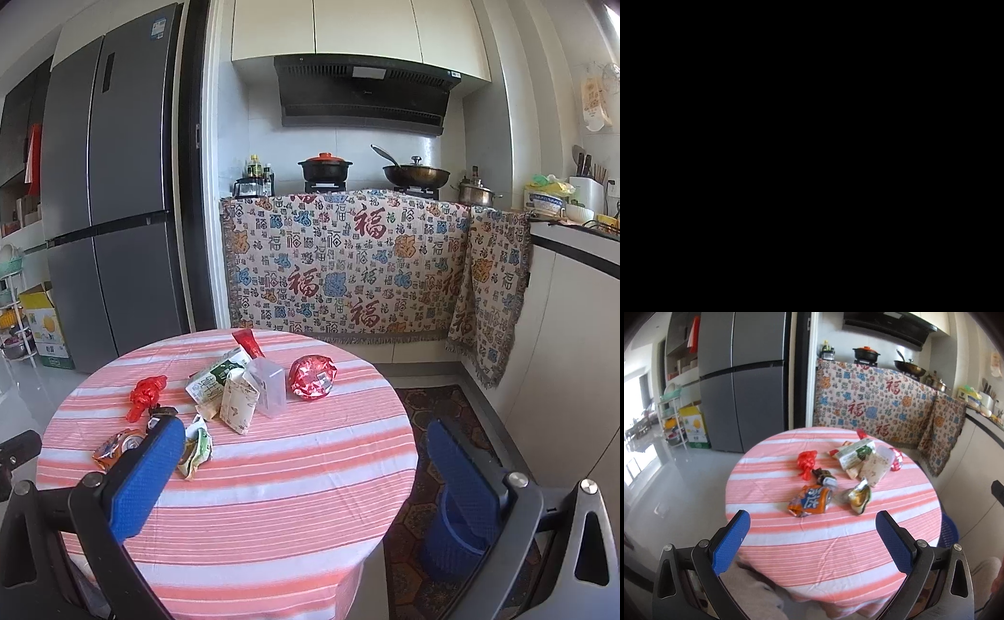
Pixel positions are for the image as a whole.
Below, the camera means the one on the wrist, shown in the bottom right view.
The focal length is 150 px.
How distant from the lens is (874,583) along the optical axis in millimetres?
185

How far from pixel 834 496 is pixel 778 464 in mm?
198

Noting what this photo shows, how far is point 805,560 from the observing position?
0.731 ft

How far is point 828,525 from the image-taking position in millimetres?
288

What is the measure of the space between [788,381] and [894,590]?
45.27 inches

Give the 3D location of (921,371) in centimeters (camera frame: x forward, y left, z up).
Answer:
(86.8, -94.7, 85.3)

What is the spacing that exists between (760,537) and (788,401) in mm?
966

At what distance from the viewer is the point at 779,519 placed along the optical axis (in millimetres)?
290

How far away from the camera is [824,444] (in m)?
0.57

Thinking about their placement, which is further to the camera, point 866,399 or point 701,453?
point 701,453

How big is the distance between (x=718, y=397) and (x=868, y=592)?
1.42 meters

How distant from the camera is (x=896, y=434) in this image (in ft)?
3.62

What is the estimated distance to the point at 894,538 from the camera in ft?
0.25

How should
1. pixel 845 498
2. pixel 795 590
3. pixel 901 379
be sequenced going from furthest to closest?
pixel 901 379 > pixel 845 498 > pixel 795 590

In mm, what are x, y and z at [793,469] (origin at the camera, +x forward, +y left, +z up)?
(430, 60, -12)

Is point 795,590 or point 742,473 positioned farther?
point 742,473

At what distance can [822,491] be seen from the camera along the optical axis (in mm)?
286
